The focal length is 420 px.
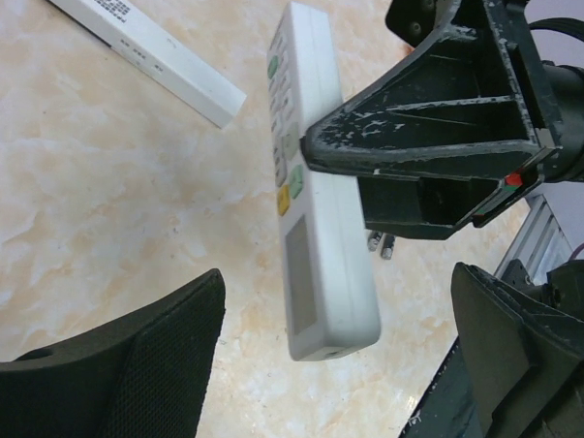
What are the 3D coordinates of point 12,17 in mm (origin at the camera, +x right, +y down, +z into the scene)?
(-184, -133, 301)

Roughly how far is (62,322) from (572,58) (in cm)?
73.2

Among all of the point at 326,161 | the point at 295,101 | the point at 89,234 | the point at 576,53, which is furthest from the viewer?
the point at 576,53

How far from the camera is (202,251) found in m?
0.33

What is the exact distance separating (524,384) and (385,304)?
337mm

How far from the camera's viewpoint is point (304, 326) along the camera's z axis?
13.5 cm

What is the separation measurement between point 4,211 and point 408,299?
1.157ft

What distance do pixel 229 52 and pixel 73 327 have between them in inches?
10.52

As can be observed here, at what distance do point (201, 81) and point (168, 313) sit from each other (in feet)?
0.91

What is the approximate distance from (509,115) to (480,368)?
92 millimetres

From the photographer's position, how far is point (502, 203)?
7.02 inches

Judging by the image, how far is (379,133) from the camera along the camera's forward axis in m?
0.14

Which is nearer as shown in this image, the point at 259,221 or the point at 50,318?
the point at 50,318

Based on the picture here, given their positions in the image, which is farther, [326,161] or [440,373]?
[440,373]

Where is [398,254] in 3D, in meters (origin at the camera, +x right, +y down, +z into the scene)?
(0.118, 0.039, 0.453)

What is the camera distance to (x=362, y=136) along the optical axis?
0.14m

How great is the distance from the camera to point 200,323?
11.8 cm

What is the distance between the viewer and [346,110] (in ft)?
0.48

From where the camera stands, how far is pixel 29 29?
0.30 m

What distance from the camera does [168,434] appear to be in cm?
9.7

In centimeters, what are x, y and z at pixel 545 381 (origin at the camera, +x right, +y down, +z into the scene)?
(5.1, 3.3, 7.8)

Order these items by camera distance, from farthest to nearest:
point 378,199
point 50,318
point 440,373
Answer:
point 440,373 > point 50,318 > point 378,199

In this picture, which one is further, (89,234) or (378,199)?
(89,234)
